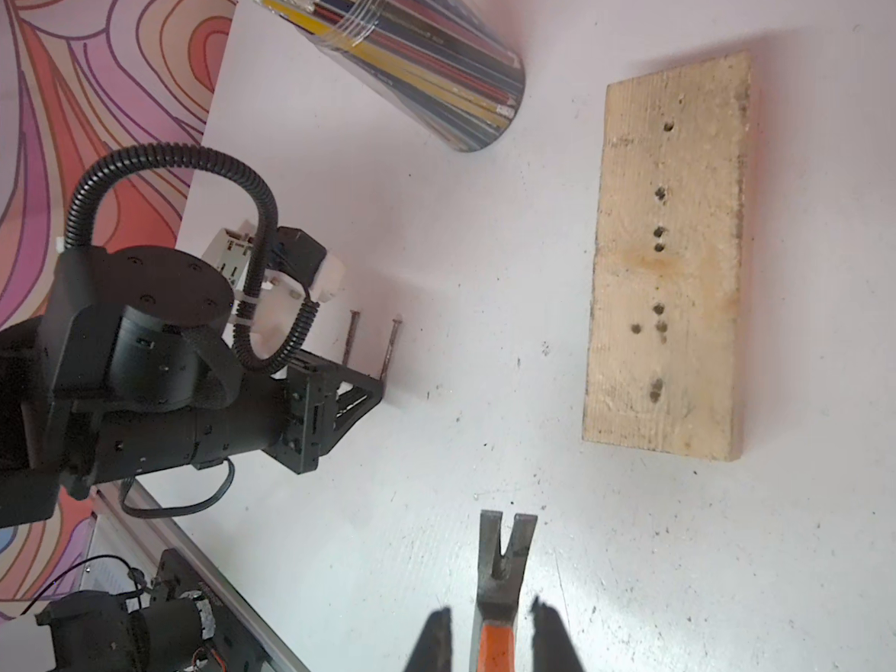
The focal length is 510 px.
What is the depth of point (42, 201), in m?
0.579
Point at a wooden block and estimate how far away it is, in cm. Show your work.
Location: (667, 252)
Edge pixels: (660, 450), (672, 69)
Size in pixels = sqrt((672 - 660)^2 + (450 - 69)^2) = 381 px
Real size: about 20.0 cm
Distance from the camera = focal length * real size / size in pixels = 510 * 20.0 / 381 = 26.8 cm
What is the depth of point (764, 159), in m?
0.297
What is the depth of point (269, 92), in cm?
59.1
